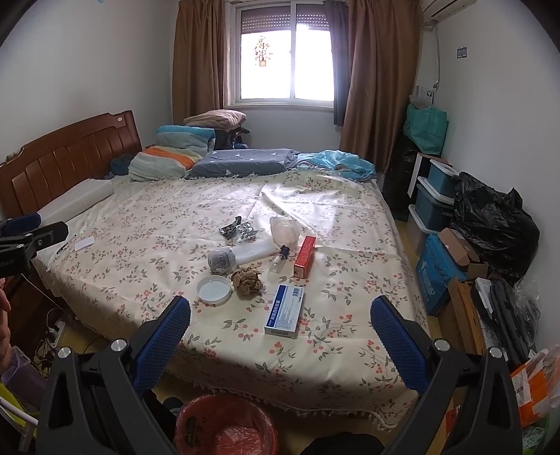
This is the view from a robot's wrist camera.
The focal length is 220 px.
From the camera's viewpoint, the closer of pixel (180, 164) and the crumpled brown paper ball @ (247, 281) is the crumpled brown paper ball @ (247, 281).
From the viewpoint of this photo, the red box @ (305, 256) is 60 cm away.
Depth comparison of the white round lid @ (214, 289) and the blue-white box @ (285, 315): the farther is the white round lid.
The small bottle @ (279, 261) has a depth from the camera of 64 cm.
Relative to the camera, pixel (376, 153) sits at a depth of 208 cm.
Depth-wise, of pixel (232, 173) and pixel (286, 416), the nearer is pixel (286, 416).
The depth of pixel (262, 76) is 214 cm.
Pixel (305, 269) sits 58 cm from the camera.
